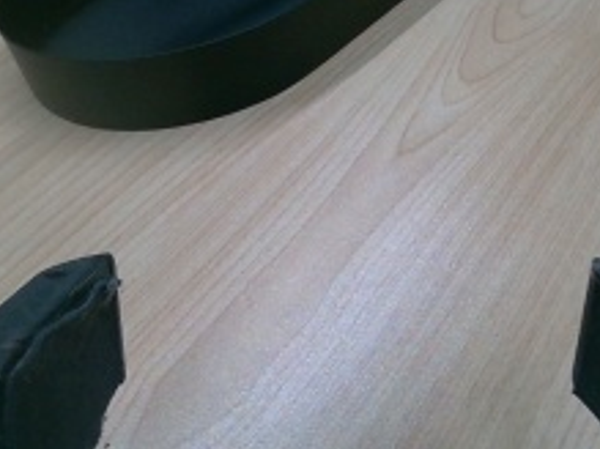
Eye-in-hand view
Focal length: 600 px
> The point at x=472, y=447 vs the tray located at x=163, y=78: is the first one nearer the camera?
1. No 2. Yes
2
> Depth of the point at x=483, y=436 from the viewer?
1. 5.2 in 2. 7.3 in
1
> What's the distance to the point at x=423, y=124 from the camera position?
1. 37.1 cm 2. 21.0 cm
2
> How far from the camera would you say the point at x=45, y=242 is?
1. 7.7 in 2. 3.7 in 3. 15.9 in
1
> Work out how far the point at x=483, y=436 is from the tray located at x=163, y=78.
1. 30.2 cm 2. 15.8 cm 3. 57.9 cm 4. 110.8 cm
2
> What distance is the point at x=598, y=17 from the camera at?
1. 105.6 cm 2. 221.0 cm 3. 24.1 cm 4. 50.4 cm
3
